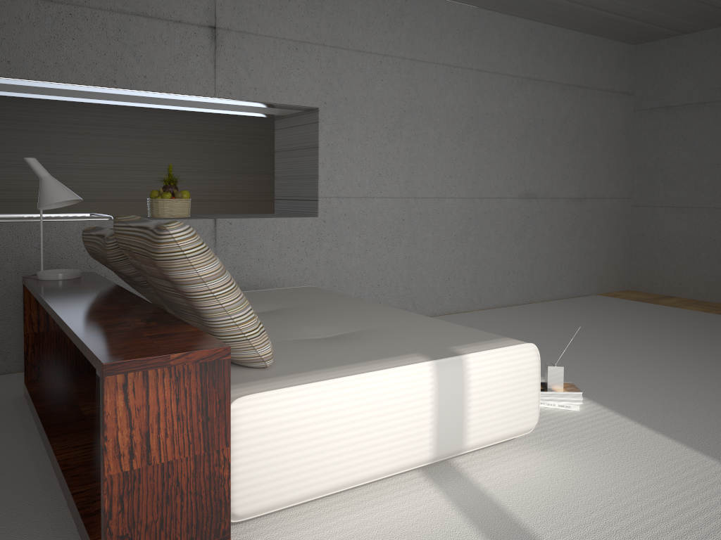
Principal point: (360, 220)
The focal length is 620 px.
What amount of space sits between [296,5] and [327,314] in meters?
2.88

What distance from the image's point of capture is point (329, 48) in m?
5.43

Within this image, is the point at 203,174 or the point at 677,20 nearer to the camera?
the point at 677,20

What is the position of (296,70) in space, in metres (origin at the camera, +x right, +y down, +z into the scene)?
(-0.54, -1.27, 5.26)

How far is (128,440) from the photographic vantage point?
188cm

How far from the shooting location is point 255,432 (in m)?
2.15

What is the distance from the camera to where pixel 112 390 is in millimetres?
1853

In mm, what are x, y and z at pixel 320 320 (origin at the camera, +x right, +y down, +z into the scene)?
(-220, 554, 3445)

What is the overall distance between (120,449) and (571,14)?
6283 millimetres

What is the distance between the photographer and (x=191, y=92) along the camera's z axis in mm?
4769

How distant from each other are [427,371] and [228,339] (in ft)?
2.72

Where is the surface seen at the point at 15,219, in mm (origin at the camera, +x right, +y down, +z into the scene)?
(-2356, -4, 4254)

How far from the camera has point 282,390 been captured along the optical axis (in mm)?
2229

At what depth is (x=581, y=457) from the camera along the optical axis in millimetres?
2905

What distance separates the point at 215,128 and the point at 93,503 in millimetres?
7339

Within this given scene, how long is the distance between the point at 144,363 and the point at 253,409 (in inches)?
17.3

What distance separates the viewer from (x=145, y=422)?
6.27ft

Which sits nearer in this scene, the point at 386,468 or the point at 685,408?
the point at 386,468

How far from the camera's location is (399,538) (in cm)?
221

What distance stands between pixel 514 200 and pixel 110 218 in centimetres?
417

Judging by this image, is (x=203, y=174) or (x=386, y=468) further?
(x=203, y=174)

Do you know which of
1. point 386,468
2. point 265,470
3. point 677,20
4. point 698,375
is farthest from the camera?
point 677,20

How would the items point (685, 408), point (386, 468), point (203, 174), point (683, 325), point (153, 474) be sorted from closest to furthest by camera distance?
point (153, 474)
point (386, 468)
point (685, 408)
point (683, 325)
point (203, 174)
